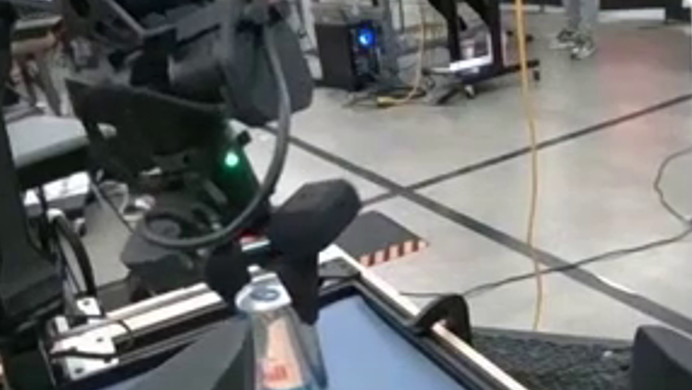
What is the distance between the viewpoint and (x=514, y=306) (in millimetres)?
2616

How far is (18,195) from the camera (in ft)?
2.45

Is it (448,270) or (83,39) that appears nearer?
(83,39)

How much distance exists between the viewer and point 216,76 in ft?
1.53

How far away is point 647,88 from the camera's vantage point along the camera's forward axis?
480.9 cm

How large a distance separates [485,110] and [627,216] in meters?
1.88

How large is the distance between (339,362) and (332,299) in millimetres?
140

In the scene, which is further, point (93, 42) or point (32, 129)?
point (32, 129)

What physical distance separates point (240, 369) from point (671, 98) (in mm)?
4867

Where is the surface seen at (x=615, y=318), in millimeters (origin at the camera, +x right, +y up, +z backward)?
(854, -391, -2428)

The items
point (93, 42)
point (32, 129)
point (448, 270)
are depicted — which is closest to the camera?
point (93, 42)

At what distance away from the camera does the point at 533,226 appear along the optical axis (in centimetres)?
313.8

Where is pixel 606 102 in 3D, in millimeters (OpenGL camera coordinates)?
(1545, 542, -4607)

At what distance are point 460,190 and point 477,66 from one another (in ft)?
6.37

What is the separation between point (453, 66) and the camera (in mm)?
5392

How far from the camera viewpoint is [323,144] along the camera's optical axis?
4675mm

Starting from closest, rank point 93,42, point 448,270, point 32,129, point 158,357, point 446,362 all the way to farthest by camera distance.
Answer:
point 93,42
point 446,362
point 158,357
point 32,129
point 448,270

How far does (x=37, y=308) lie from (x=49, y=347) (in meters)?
0.07

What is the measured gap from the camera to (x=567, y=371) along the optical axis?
3.955 ft

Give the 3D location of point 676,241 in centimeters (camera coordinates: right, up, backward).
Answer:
(122.5, -17.1, -284.2)

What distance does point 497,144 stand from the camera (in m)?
4.22

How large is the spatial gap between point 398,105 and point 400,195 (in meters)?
1.61

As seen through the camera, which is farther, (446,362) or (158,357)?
(158,357)
